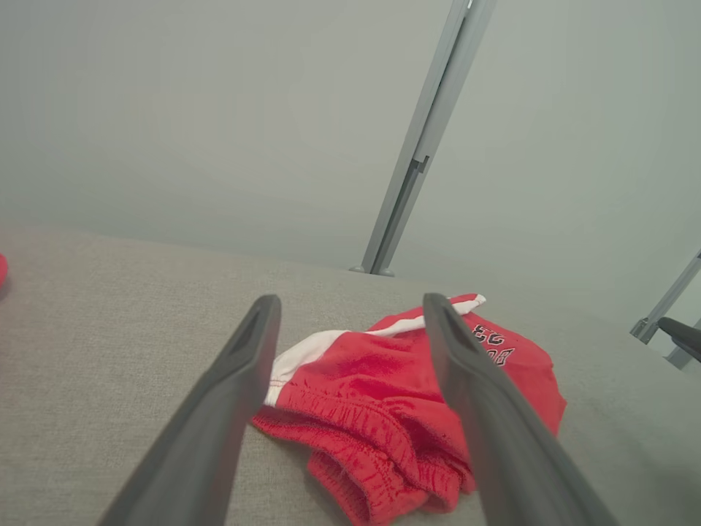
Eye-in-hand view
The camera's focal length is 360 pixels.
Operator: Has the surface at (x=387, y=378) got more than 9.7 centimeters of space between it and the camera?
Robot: yes
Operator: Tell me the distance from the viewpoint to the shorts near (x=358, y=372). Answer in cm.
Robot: 23.1 centimeters
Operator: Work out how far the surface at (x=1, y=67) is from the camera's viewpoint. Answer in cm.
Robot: 45.5 centimeters
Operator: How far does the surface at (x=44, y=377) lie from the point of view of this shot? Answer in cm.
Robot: 20.0 centimeters
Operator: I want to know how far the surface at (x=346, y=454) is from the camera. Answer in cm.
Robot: 17.6 centimeters
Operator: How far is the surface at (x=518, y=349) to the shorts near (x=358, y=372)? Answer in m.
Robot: 0.165 meters
